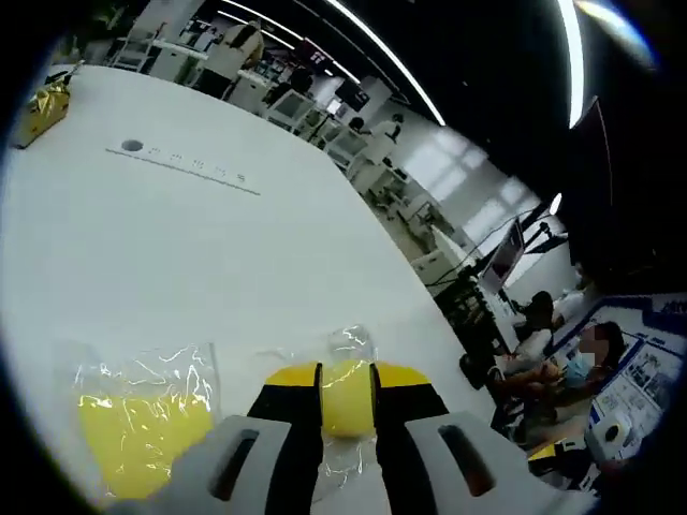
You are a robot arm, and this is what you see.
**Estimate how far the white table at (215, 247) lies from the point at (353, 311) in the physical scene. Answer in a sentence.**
The actual distance between the point at (353, 311) and the white table at (215, 247) is close to 0.2 meters.

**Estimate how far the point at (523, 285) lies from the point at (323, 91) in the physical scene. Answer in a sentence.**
The actual distance between the point at (323, 91) and the point at (523, 285) is close to 7.0 meters.

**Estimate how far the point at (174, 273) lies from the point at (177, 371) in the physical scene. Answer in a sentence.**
The actual distance between the point at (177, 371) and the point at (174, 273) is close to 0.1 meters.

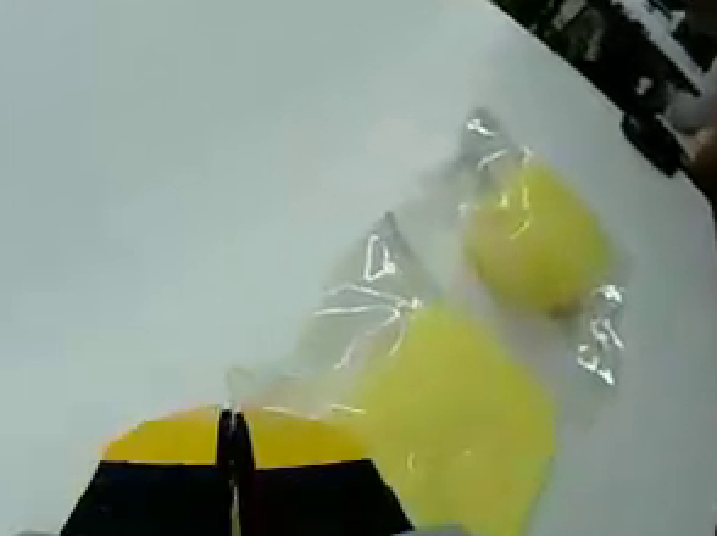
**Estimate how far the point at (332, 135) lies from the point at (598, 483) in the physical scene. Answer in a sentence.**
The actual distance between the point at (598, 483) and the point at (332, 135) is close to 0.2 meters.

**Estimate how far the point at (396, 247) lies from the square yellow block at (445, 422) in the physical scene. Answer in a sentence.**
The actual distance between the square yellow block at (445, 422) and the point at (396, 247) is close to 0.1 meters.

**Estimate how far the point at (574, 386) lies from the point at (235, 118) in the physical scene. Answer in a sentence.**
The actual distance between the point at (235, 118) and the point at (574, 386) is close to 0.2 meters.

